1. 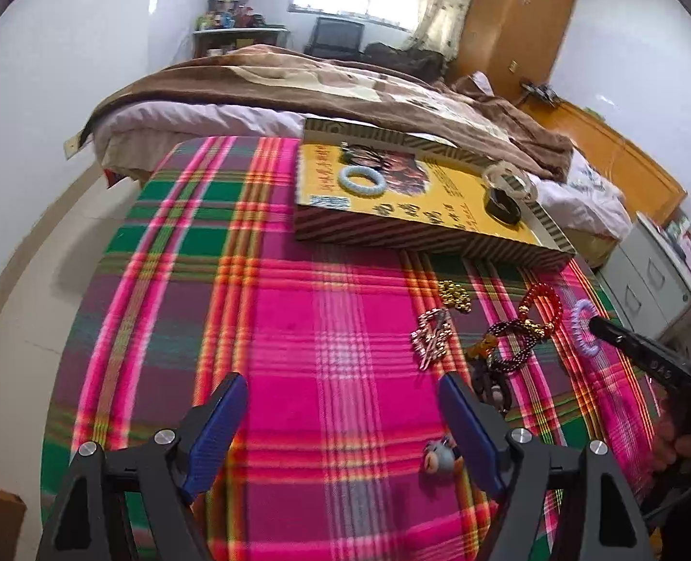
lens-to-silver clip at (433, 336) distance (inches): 7.7
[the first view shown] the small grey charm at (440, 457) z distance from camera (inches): 4.9
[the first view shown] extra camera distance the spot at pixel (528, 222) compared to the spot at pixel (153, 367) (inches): 8.9
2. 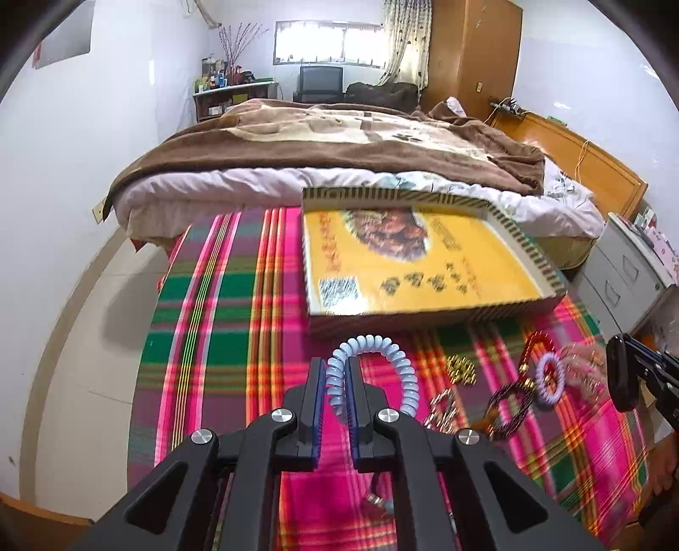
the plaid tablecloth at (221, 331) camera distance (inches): 8.7
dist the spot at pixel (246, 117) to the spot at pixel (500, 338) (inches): 44.3
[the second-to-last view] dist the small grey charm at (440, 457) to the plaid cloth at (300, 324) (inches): 4.5
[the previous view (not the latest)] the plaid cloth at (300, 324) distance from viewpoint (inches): 7.3
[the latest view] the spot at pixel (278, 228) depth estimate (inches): 13.2
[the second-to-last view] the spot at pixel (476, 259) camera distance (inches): 10.7
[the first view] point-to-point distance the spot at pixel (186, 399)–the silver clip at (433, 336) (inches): 6.4
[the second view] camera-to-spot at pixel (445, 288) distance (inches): 10.7
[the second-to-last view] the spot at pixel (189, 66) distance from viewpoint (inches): 24.7
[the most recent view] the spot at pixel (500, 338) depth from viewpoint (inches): 9.2
